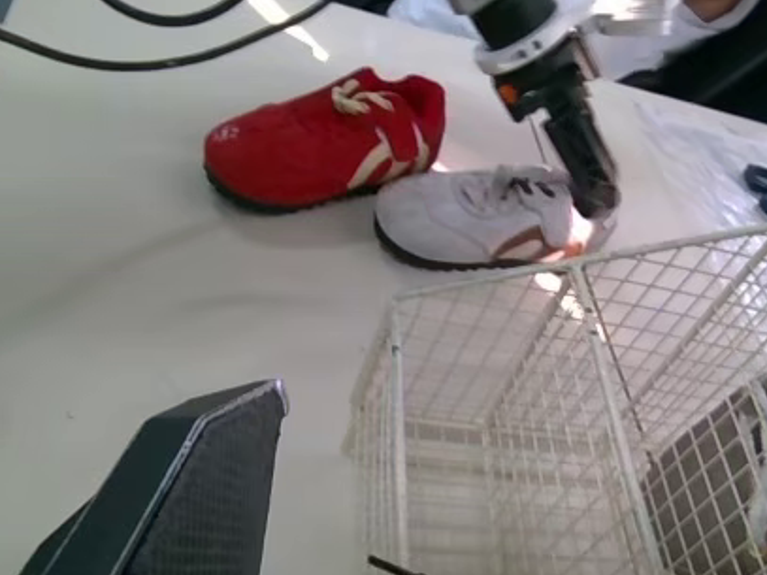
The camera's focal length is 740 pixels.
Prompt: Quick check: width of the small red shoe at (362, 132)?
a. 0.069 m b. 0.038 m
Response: a

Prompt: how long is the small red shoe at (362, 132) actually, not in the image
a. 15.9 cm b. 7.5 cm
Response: a

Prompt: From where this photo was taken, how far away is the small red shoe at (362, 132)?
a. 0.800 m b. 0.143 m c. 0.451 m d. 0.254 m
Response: c

